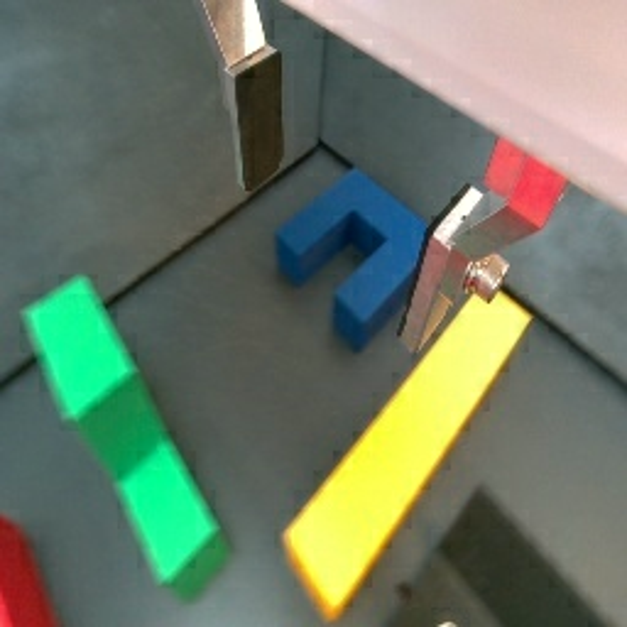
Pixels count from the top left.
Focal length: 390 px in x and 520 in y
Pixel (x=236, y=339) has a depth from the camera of 31 centimeters.
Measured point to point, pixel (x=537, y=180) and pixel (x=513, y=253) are 26 centimeters apart.
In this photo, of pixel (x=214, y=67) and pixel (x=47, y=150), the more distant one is pixel (x=214, y=67).
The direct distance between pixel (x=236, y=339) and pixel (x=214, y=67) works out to 19 centimeters.
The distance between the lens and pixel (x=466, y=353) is 26 centimeters.
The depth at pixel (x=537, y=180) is 9 centimeters.
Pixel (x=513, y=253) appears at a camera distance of 32 centimeters.
